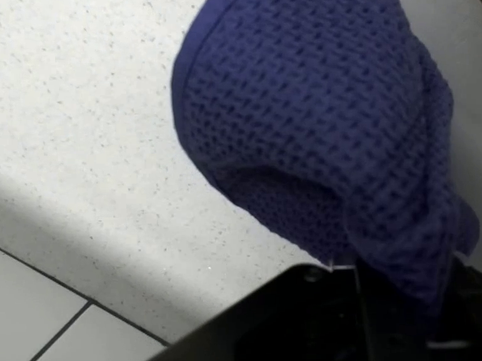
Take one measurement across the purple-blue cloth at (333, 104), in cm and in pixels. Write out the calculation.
True span ≈ 7.9 cm
Endpoints: (195, 18), (451, 179)
Span in pixels = √((451 - 195)² + (179 - 18)²) = 302 px
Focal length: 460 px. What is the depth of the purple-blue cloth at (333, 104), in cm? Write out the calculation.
Depth = focal length · true span / span in pixels = 460 · 7.9 / 302 = 12.0 cm
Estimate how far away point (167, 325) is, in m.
0.441
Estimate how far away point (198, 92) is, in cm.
11.9
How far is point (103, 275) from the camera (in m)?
0.431
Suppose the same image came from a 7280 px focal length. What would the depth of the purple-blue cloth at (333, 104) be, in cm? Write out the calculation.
Depth = focal length · true span / span in pixels = 7280 · 7.9 / 302 = 190.4 cm
